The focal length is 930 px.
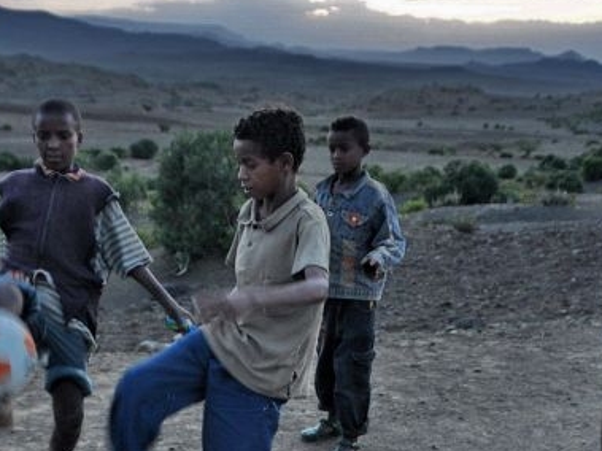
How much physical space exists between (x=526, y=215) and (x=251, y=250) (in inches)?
478

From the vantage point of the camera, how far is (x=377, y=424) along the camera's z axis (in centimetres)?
597

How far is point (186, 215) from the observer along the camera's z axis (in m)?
13.4

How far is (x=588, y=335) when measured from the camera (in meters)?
8.55

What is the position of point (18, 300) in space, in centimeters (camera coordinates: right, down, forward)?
(-111, 30, 359)

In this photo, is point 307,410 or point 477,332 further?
point 477,332

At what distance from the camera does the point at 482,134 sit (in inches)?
2358

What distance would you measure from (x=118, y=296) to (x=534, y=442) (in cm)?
721

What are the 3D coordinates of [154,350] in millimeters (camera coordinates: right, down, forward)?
(-1298, 1107, 8193)

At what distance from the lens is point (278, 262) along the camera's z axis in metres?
3.32

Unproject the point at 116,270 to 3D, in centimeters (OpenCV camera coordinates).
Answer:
(-82, 20, 411)

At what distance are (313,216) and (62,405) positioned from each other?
155 centimetres

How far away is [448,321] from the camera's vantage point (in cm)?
948

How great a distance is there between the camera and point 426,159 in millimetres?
39657

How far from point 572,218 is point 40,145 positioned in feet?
39.9

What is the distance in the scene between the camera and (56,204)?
390 centimetres

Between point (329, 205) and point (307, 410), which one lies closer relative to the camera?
point (329, 205)

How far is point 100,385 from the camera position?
690 centimetres

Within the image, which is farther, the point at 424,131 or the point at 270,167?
the point at 424,131

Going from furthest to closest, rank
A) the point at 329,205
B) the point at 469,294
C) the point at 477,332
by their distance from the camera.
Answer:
1. the point at 469,294
2. the point at 477,332
3. the point at 329,205

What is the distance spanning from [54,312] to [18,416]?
7.43ft

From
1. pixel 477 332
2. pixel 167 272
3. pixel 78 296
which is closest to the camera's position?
pixel 78 296

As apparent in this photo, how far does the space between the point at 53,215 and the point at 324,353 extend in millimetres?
1992
